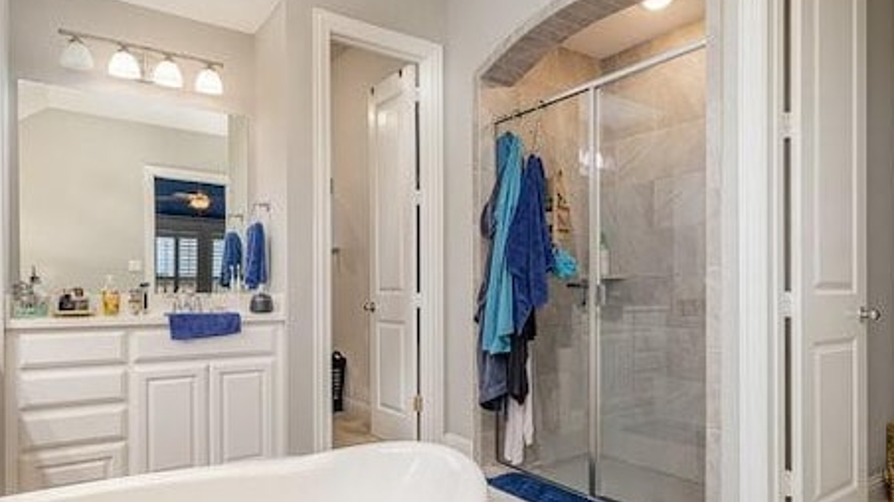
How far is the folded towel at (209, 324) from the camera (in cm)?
267.0
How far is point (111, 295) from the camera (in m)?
2.842
